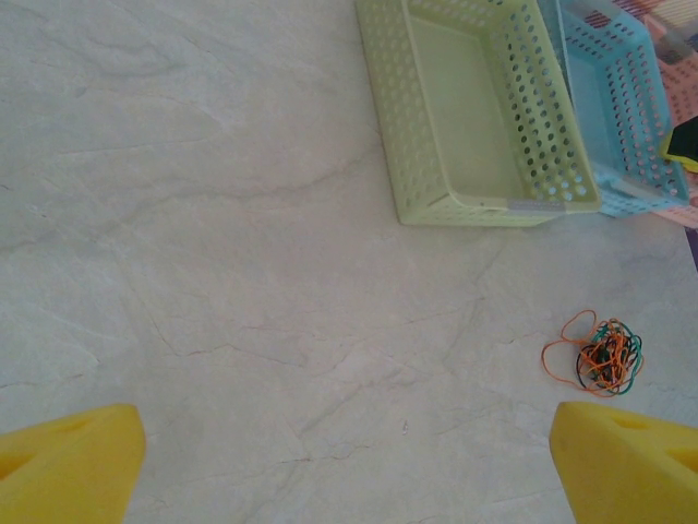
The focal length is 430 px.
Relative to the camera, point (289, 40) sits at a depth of 41.2 cm.
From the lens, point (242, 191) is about 34.6 cm away.
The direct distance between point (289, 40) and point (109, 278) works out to 27.9 cm.
